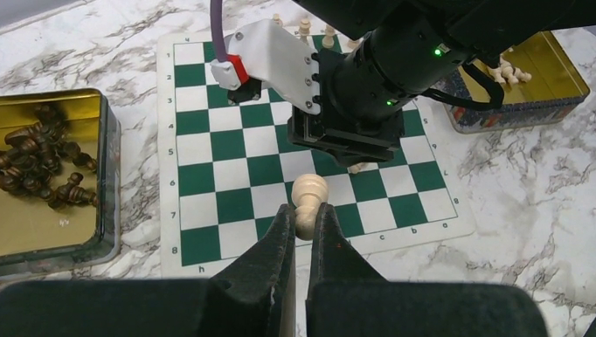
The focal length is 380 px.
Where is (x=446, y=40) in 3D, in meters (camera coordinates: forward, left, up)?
(0.207, -0.084, 0.073)

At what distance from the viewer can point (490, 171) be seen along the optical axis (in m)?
0.447

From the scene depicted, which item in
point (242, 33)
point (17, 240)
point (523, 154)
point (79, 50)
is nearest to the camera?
point (242, 33)

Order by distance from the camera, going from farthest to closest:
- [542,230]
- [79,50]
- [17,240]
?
1. [79,50]
2. [542,230]
3. [17,240]

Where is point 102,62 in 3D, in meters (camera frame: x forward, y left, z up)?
(0.488, 0.242, 0.133)

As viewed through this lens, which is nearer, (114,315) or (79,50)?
(114,315)

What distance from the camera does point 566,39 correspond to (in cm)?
57.5

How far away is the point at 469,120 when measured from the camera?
0.445 m

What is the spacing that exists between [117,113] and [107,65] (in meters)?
0.078

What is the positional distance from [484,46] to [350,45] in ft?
1.155

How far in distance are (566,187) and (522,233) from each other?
99 millimetres

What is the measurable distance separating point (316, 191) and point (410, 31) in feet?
0.409

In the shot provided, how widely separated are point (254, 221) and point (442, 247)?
0.666 feet

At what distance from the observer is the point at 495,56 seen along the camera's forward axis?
0.639 feet

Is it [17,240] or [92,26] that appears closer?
[17,240]

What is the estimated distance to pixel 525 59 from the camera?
53.8 cm

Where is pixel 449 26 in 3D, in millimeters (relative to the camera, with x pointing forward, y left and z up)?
(190, -79, 74)

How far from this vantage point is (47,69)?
1.568 feet

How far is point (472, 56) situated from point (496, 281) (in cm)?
27.3

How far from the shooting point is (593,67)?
0.548 metres

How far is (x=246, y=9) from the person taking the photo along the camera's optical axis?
552 millimetres

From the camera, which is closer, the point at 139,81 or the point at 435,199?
the point at 435,199

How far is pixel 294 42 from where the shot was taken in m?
0.291
